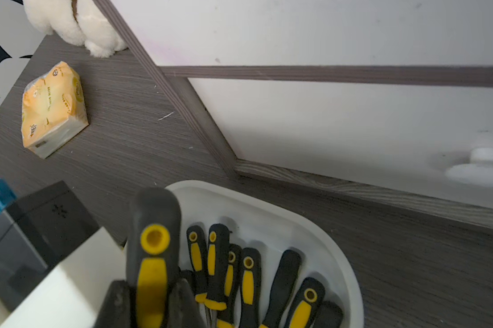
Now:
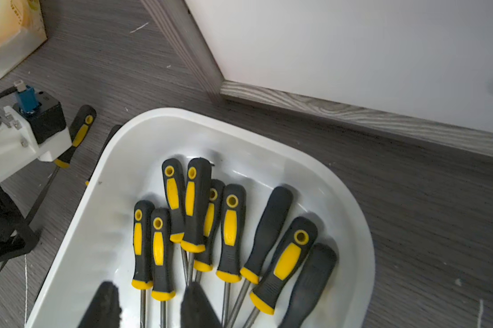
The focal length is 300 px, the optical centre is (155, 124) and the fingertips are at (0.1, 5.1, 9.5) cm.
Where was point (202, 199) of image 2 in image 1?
[222, 261]
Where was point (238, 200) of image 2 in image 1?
[254, 262]
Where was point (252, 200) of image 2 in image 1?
[266, 261]
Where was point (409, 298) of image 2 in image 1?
out of view
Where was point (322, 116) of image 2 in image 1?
[319, 189]
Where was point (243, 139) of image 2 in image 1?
[256, 206]
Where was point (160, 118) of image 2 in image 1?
[183, 189]
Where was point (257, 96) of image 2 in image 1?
[265, 172]
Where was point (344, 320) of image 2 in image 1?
out of view
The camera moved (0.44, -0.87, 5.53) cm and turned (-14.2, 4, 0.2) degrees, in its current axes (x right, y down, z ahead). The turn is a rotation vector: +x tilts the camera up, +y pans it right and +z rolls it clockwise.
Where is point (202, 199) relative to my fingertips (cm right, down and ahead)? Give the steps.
Same point in image 1: (222, 261)
Lens distortion: small, but non-square pixels can throw off triangulation
Estimated depth ≈ 20.9 cm
Right of the camera ≈ 3.3 cm
Down from the camera ≈ 4.9 cm
From the fingertips = (right, down, depth) − fingertips = (3.3, 4.9, 20.9) − (0.1, 5.1, 9.5) = (3.2, -0.2, 11.4) cm
Between the fingers? no
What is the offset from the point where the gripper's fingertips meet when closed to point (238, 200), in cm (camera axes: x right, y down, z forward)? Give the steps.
Same point in image 1: (254, 262)
Lens distortion: small, but non-square pixels can throw off triangulation
Estimated depth ≈ 20.6 cm
Right of the camera ≈ 5.8 cm
Down from the camera ≈ 4.9 cm
From the fingertips = (right, down, depth) − fingertips = (5.8, 4.9, 20.6) − (0.1, 5.1, 9.5) = (5.7, -0.2, 11.1) cm
Between the fingers? no
